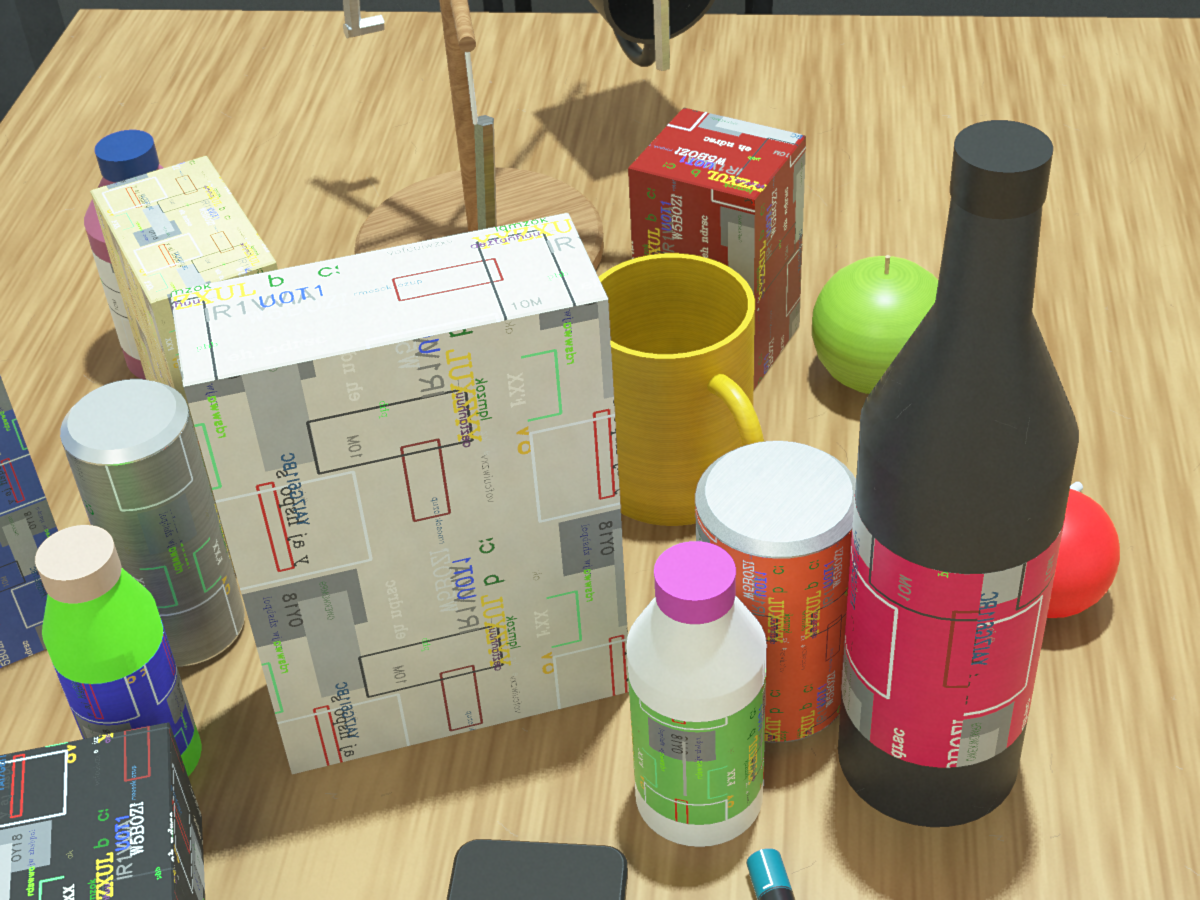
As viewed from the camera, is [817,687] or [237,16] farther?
[237,16]

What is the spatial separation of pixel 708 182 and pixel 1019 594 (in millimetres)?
306

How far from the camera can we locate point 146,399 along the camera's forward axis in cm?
71.9

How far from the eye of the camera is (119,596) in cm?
67.1

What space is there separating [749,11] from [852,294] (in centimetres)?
205.1

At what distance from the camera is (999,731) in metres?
0.666

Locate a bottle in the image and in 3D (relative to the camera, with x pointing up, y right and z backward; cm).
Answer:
(110, 642), at (-7.6, -19.2, -67.1)

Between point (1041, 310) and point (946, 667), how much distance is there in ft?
1.217

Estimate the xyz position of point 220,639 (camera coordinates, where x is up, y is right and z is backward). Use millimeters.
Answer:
(-87, -174, -781)

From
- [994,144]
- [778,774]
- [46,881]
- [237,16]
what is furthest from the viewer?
[237,16]

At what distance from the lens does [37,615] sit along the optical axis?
0.783 metres

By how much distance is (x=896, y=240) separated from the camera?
100.4 cm

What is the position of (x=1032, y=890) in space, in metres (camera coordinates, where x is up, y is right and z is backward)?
(-0.174, 0.171, -0.676)

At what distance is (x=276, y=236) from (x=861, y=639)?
526 mm

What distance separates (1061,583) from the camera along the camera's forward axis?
29.36 inches

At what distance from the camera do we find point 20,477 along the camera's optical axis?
2.409ft

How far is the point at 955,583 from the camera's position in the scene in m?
0.603

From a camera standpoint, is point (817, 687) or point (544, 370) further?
point (817, 687)
